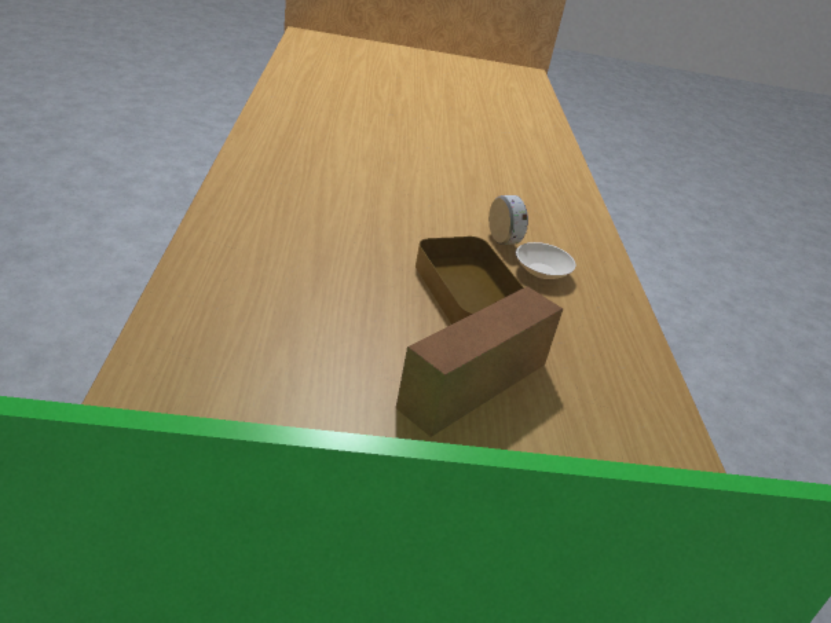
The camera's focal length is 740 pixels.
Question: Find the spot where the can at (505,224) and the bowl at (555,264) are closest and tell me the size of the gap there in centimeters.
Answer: around 1.4 cm

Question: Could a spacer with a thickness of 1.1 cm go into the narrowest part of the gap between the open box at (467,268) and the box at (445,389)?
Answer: yes

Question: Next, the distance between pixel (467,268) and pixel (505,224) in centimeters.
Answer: around 11.5 cm

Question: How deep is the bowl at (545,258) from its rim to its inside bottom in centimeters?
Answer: around 2.5 cm

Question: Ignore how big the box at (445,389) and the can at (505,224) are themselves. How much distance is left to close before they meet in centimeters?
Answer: around 25.0 cm

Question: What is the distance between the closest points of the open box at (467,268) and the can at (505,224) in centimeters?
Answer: around 5.8 cm

